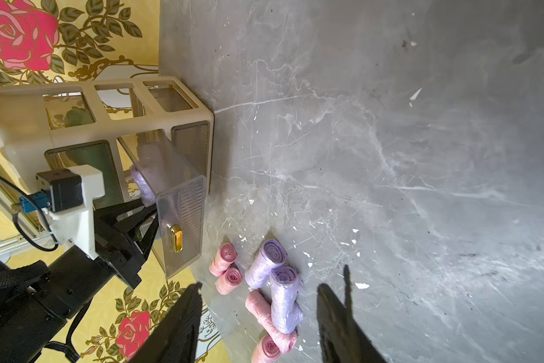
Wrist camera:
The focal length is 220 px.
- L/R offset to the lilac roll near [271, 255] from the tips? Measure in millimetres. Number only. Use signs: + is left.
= -25
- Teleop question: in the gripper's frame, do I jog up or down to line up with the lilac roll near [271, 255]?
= down
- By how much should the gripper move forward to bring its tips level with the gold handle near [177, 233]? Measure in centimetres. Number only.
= 17.0
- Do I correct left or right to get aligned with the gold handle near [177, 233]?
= left
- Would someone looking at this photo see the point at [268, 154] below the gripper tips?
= no
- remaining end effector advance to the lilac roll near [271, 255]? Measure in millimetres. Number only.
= 177
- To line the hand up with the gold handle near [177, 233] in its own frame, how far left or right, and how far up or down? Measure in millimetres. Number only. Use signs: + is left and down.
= 105, 119
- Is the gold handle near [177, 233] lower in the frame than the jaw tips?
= no
